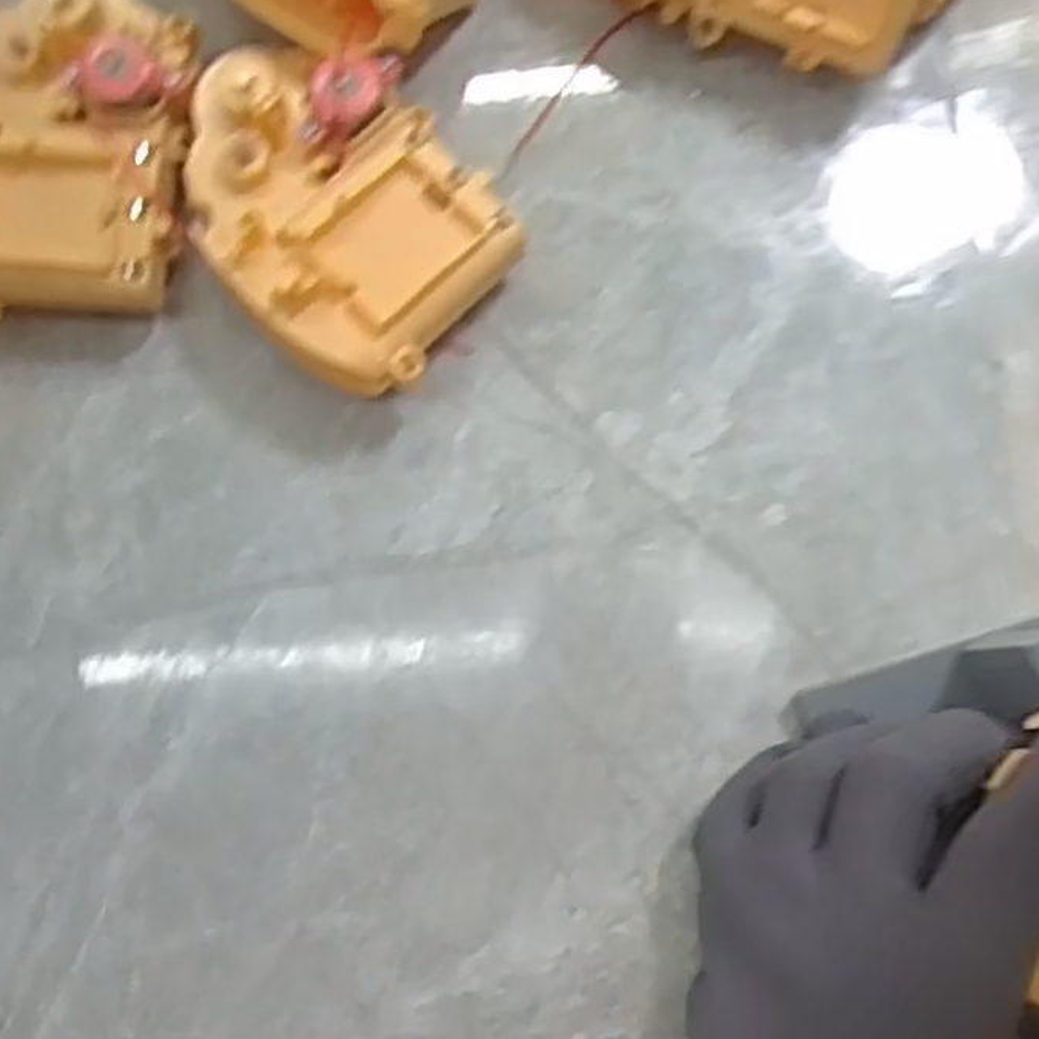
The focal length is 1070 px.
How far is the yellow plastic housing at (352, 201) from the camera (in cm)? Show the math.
Edges: (204, 69), (458, 323)
Real span ≈ 10.2 cm
Apparent span = sqrt((458 - 204)^2 + (323 - 69)^2) = 359 px
Depth = focal length * real span / apparent span = 1070 * 10.2 / 359 = 30.4 cm
